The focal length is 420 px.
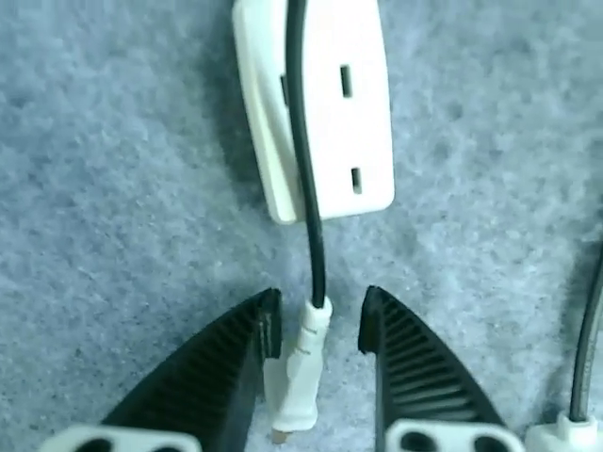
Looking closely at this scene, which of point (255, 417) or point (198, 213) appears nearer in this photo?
point (198, 213)

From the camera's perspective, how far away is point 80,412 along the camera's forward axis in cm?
14.4

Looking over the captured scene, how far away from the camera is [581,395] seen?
0.140 metres

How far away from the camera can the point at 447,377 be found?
0.295 ft

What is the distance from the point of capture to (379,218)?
0.397 ft

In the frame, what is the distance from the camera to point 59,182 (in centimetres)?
11.2

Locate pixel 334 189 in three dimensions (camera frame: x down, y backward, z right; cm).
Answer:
(-0.8, -9.6, 0.5)

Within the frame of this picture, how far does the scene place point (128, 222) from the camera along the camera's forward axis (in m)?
0.118

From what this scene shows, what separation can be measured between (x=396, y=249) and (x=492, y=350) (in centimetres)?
5.3

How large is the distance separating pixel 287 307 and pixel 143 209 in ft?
0.167

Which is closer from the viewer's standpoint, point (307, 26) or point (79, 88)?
point (307, 26)

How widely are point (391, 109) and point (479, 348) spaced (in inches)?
3.37

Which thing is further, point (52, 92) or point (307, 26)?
point (52, 92)

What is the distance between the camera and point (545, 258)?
0.422 ft

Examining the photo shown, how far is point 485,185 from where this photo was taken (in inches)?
4.66

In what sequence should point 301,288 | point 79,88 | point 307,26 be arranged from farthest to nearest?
point 301,288 → point 79,88 → point 307,26

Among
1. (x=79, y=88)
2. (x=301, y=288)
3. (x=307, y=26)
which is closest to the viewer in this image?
(x=307, y=26)

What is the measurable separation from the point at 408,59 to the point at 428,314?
7.6 centimetres

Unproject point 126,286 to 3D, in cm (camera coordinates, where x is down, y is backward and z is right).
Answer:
(1.8, -12.6, -5.5)

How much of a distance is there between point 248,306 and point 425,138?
6.4 cm

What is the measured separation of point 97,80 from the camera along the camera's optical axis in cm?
10.3

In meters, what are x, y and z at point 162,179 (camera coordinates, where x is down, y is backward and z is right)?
(-0.013, -0.113, -0.040)

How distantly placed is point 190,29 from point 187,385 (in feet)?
0.261
